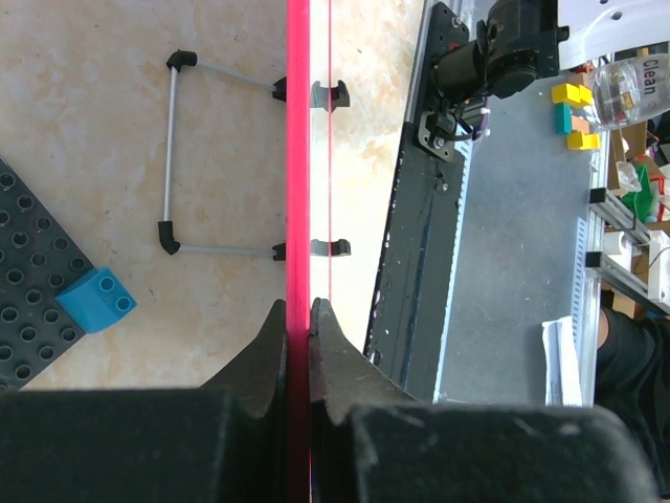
Q1. Need depth of pixel (349, 53) from the camera. No need to be exact. Tell me briefly.
A1. The depth is 19 in.

Q2. I'd like the distance from the camera to pixel (151, 242). No need to be exact. Tell me briefly.
A2. About 13 in.

Q3. Which of pixel (243, 75) and pixel (507, 78) is the camera farther from? Tell me briefly.
A3. The more distant is pixel (507, 78).

